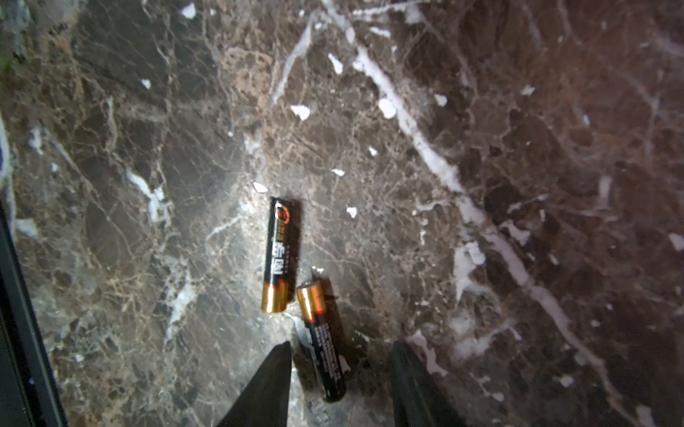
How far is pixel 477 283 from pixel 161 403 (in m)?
0.151

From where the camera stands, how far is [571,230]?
0.290 ft

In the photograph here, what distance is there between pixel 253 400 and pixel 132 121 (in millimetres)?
127

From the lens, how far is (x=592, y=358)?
8.8 cm

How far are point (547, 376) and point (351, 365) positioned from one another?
7.4 centimetres

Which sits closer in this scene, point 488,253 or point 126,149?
point 488,253

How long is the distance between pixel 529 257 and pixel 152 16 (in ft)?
0.624

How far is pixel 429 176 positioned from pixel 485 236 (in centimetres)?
3.0

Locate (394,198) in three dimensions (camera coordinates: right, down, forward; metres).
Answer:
(0.023, -0.009, 0.097)

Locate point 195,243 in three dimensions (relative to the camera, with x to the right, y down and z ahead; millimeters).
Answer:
(-66, 10, 110)

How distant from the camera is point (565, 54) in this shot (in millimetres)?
88

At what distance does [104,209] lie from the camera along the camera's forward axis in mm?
116

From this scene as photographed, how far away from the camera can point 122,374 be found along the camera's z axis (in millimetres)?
116

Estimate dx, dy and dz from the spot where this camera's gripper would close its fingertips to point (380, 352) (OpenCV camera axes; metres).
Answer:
(0.018, 0.000, 0.004)

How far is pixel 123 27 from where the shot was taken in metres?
0.114

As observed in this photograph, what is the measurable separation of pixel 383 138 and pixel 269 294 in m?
0.074

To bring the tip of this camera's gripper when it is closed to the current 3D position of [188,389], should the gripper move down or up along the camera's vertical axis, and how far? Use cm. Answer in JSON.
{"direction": "down", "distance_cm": 2.3}

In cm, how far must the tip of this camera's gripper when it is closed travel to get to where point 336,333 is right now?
0.9

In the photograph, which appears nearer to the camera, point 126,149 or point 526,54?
point 526,54

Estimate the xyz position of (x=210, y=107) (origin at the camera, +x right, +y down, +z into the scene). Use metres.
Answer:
(-0.058, -0.048, 0.108)

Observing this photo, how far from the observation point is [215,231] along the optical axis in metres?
0.108

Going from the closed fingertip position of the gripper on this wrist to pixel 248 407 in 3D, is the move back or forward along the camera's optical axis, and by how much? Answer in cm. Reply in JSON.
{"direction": "back", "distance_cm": 3.3}

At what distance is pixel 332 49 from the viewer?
0.100 metres

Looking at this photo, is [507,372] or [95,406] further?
[95,406]

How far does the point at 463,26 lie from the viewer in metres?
0.093
